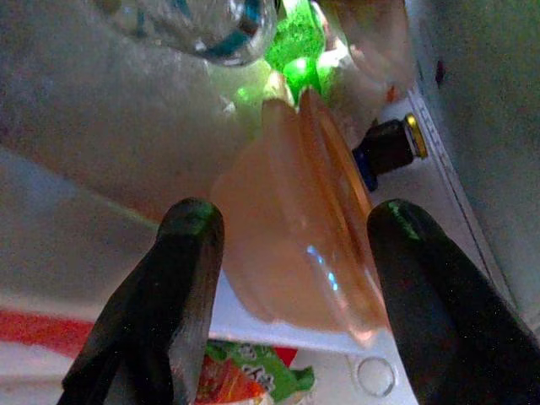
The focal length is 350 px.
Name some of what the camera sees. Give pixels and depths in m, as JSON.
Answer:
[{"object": "gold cap", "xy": [415, 136], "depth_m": 0.451}]

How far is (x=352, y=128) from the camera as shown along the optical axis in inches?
14.77

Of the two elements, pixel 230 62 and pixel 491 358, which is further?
pixel 230 62

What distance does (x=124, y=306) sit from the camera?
2.40 inches

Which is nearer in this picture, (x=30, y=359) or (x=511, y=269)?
(x=30, y=359)

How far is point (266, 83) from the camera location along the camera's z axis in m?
0.38

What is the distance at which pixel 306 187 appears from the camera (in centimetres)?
11.8

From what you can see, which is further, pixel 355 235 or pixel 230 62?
pixel 230 62

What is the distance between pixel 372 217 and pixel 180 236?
55 millimetres

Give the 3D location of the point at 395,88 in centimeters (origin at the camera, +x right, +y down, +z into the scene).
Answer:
(14.2, -13.6, 40.0)

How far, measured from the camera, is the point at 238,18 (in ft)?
0.56

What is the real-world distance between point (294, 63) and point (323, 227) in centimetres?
28.9

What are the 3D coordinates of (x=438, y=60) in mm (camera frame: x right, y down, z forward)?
(166, -146, 345)

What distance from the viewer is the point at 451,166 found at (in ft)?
1.54

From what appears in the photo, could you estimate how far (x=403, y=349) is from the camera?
0.08 meters

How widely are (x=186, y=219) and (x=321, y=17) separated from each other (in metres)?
0.35

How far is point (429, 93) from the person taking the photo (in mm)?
456
